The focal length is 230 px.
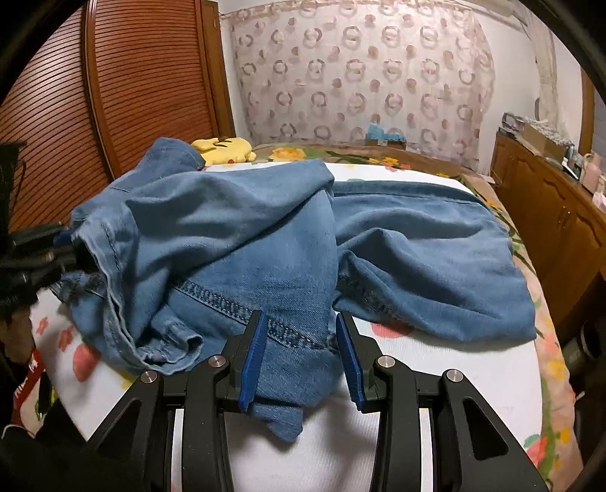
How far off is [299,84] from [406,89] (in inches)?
35.17

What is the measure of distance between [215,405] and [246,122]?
2.401 metres

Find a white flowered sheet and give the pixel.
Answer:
(417, 363)

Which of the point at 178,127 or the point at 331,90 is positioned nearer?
the point at 178,127

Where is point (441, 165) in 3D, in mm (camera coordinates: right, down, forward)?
(844, -575, 1126)

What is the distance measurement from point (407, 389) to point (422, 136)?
2.078 meters

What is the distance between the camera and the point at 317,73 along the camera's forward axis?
57.83 inches

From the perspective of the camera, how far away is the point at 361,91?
1.480m

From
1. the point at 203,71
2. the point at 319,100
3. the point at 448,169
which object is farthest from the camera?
the point at 319,100

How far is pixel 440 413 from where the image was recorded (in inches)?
2.18

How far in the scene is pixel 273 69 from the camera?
1.512 metres

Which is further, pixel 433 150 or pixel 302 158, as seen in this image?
pixel 433 150

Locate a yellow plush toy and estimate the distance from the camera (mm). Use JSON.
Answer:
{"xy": [224, 149], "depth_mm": 1051}

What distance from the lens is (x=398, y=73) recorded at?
1.268 m

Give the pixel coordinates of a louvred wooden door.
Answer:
[113, 94]

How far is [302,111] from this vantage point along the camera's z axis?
1.745 meters

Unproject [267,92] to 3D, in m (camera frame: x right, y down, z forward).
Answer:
(-0.293, -1.511, 1.681)

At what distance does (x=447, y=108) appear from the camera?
50.49 inches

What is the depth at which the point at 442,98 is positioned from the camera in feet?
4.088

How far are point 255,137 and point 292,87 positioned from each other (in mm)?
640
